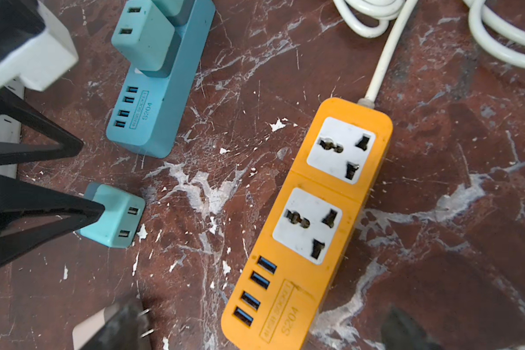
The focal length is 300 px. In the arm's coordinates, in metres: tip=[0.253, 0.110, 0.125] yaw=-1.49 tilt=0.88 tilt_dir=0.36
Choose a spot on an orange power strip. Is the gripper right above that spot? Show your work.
Orange power strip: pixel (317, 213)
Spot straight below the gripper: (307, 301)
Gap right in the image ~ 0.009 m
Gap up in the image ~ 0.046 m
Image right, in the arm's axes = (cos(yaw), sin(yaw)) = (cos(-1.49), sin(-1.49)) = (0.081, -0.997)
Image up, in the arm's axes = (-sin(yaw), cos(yaw)) = (0.997, 0.081)
Move = gap right * image right + gap up * image up = 0.009 * (0.081, -0.997) + 0.046 * (0.997, 0.081) = (0.047, -0.005) m
Goal = tip + move = (0.253, 0.110) + (0.047, -0.005) = (0.300, 0.105) m
Distance to move = sqrt(0.047**2 + (-0.005)**2) = 0.047 m
Lined up (within 0.02 m)? 0.047 >= 0.02, so no
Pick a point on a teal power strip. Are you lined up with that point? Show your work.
Teal power strip: pixel (164, 84)
Spot straight below the gripper: (307, 301)
Gap right in the image ~ -0.114 m
Gap up in the image ~ 0.154 m
Image right, in the arm's axes = (cos(yaw), sin(yaw)) = (cos(-1.49), sin(-1.49)) = (0.081, -0.997)
Image up, in the arm's axes = (-sin(yaw), cos(yaw)) = (0.997, 0.081)
Move = gap right * image right + gap up * image up = -0.114 * (0.081, -0.997) + 0.154 * (0.997, 0.081) = (0.144, 0.126) m
Goal = tip + move = (0.253, 0.110) + (0.144, 0.126) = (0.397, 0.236) m
Distance to move = sqrt(0.144**2 + 0.126**2) = 0.191 m
Lined up (within 0.02 m)? 0.191 >= 0.02, so no
